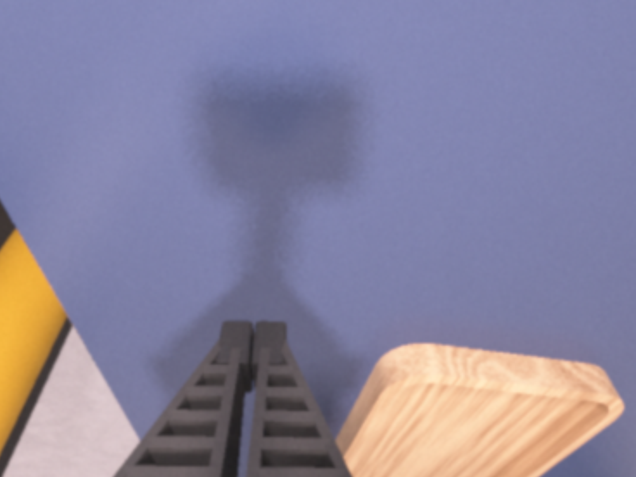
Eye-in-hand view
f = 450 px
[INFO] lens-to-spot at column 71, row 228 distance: 19.0 centimeters
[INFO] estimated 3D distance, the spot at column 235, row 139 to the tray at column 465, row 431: 25.4 centimeters
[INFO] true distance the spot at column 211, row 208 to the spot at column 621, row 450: 35.1 centimeters
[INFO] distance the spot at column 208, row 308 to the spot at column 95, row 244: 6.1 centimeters
